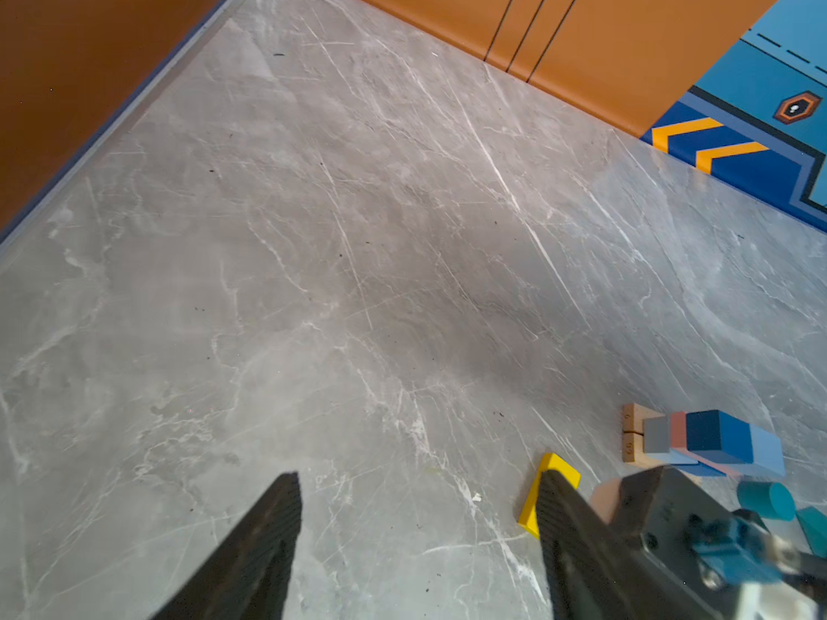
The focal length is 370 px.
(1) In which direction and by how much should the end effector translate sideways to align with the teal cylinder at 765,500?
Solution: 32.7 centimetres right
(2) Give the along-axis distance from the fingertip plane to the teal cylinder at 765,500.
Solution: Around 16.1 centimetres
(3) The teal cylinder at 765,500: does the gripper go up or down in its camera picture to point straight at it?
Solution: Down
